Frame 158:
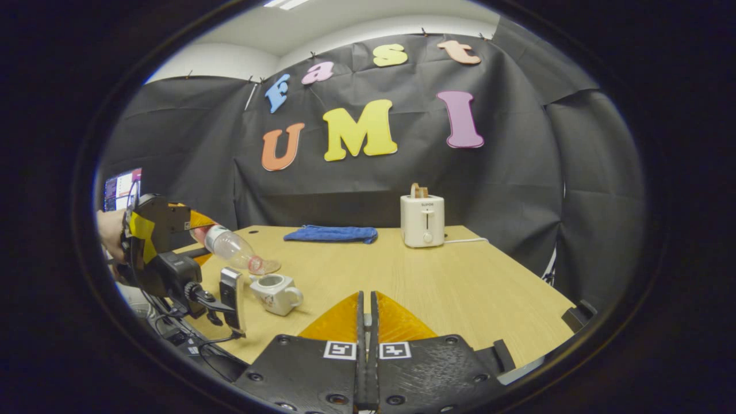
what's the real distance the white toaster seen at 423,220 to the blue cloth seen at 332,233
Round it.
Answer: 34 cm
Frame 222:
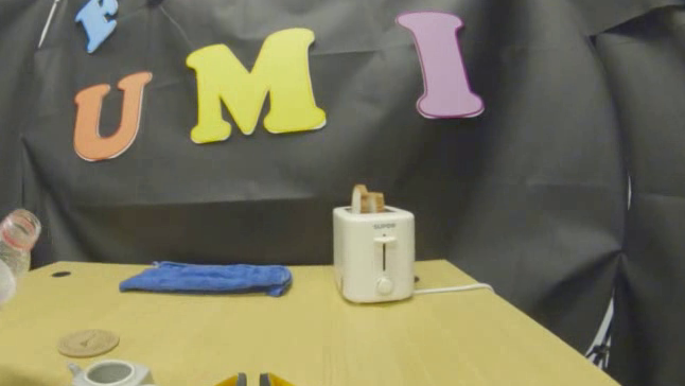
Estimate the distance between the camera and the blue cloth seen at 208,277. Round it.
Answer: 64 cm
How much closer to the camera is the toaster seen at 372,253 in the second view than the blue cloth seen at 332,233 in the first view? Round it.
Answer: 14 cm
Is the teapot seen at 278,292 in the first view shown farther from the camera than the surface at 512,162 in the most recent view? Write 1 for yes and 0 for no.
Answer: 0
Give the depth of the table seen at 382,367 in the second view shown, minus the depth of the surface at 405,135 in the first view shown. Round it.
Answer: -37 cm
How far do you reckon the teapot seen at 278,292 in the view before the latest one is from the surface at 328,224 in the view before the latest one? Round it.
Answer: 66 cm
